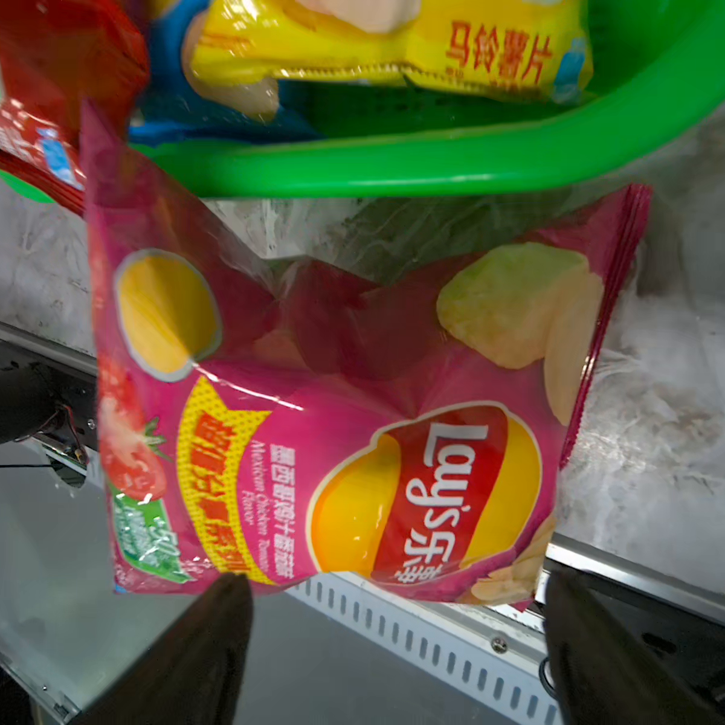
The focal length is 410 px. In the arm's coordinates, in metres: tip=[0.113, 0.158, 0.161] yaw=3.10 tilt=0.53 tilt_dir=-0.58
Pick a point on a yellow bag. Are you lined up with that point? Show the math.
Yellow bag: pixel (504, 49)
Going straight down, the gripper lands at: (461, 498)
Error right in the picture ≈ -0.003 m
Error up in the picture ≈ 0.141 m
Picture right, in the arm's axes = (cos(yaw), sin(yaw)) = (cos(3.10), sin(3.10)) = (-0.999, 0.042)
Picture up, in the arm's axes = (-sin(yaw), cos(yaw)) = (-0.042, -0.999)
Move = error right · picture right + error up · picture up = -0.003 · (-0.999, 0.042) + 0.141 · (-0.042, -0.999) = (-0.003, -0.141) m
Target = tip + move = (0.113, 0.158) + (-0.003, -0.141) = (0.110, 0.017) m
Distance to move = √((-0.003)² + (-0.141)²) = 0.141 m
Lined up (within 0.02 m)? 0.141 ≥ 0.02, so no
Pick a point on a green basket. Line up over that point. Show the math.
Green basket: pixel (415, 142)
Going straight down, the gripper lands at: (461, 498)
Error right in the picture ≈ -0.021 m
Error up in the picture ≈ 0.106 m
Picture right, in the arm's axes = (cos(yaw), sin(yaw)) = (cos(3.10), sin(3.10)) = (-0.999, 0.042)
Picture up, in the arm's axes = (-sin(yaw), cos(yaw)) = (-0.042, -0.999)
Move = error right · picture right + error up · picture up = -0.021 · (-0.999, 0.042) + 0.106 · (-0.042, -0.999) = (0.017, -0.107) m
Target = tip + move = (0.113, 0.158) + (0.017, -0.107) = (0.130, 0.051) m
Distance to move = √(0.017² + (-0.107)²) = 0.108 m
Lined up before moving (within 0.02 m)? 0.108 ≥ 0.02, so no
